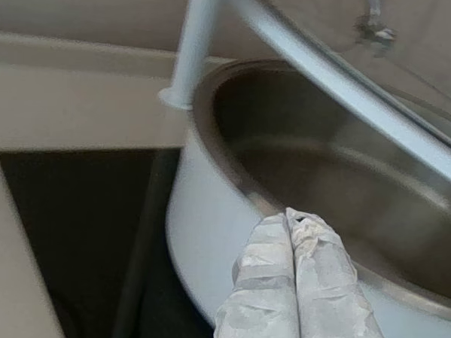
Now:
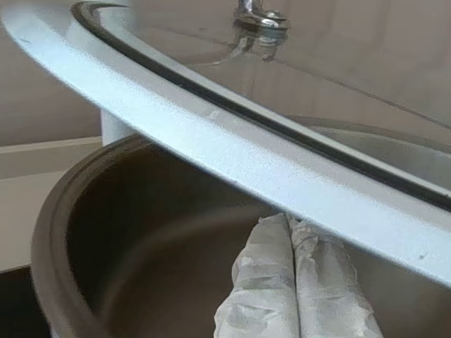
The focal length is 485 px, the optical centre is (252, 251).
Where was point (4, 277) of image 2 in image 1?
[111, 155]
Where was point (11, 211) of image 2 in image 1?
[103, 103]
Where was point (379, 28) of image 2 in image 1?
[427, 15]
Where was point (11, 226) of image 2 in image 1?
[107, 116]
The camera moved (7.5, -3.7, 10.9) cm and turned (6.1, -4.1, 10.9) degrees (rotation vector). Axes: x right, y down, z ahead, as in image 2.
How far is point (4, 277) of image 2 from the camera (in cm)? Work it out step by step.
In image 1: (111, 155)
Lens distortion: small
Corrected for the turn = (111, 155) rotated by (-6.1, 4.1, -10.9) degrees = (139, 233)
Parallax in x = 139 - 4 = 135 px
Pixels from centre = 139 - 252 = -113 px
Depth = (focal length * move right - pixels from centre * move ahead) / parallax = (485 * 7.5 - (-113) * 10.9) / 135 = (3637.5 - (-1231.7)) / 135 = 4869.2 / 135 = 36.1 cm
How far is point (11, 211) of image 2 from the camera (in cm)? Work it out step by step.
In image 1: (103, 103)
Lens distortion: small
Corrected for the turn = (103, 103) rotated by (-6.1, 4.1, -10.9) degrees = (124, 186)
Parallax in x = 124 - 11 = 113 px
Pixels from centre = 124 - 252 = -128 px
Depth = (focal length * move right - pixels from centre * move ahead) / parallax = (485 * 7.5 - (-128) * 10.9) / 113 = (3637.5 - (-1395.2)) / 113 = 5032.7 / 113 = 44.5 cm
